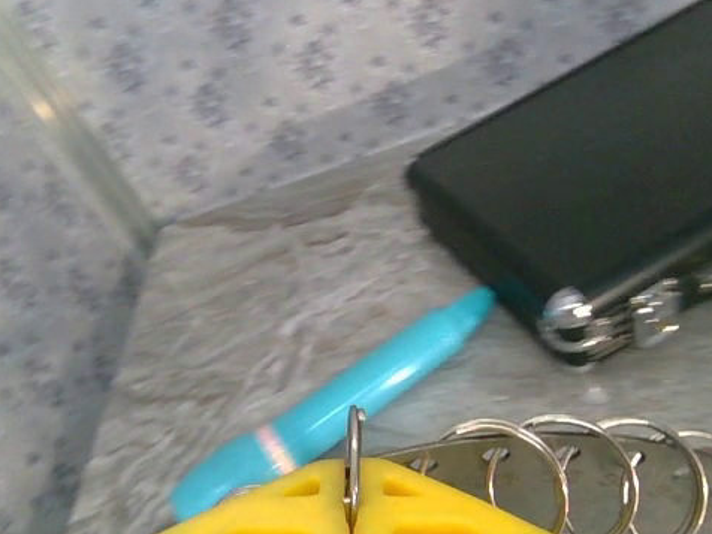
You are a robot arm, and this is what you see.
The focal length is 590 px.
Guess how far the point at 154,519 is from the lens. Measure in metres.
0.376 m
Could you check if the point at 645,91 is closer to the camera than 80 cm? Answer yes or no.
yes
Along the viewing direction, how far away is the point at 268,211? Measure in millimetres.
602 mm
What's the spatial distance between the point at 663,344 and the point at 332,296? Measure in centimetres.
23.7 cm
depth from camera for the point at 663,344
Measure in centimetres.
34.3 cm
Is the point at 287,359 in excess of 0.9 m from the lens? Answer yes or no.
no
